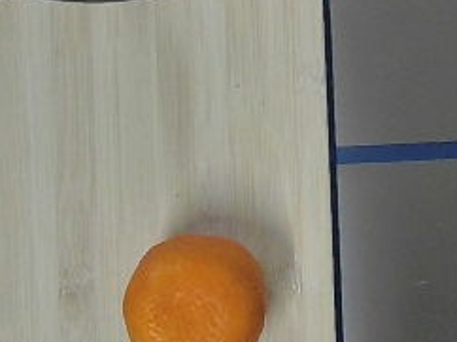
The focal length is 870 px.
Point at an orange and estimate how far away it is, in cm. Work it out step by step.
Position in the image: (197, 288)
Edges: (123, 307), (265, 307)
Apparent size = 265 - 123 = 142 px
Physical size ≈ 6.9 cm
Depth = focal length * physical size / apparent size = 870 * 6.9 / 142 = 42.3 cm
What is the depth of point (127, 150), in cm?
48.2
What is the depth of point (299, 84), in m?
0.48
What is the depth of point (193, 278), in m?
0.42
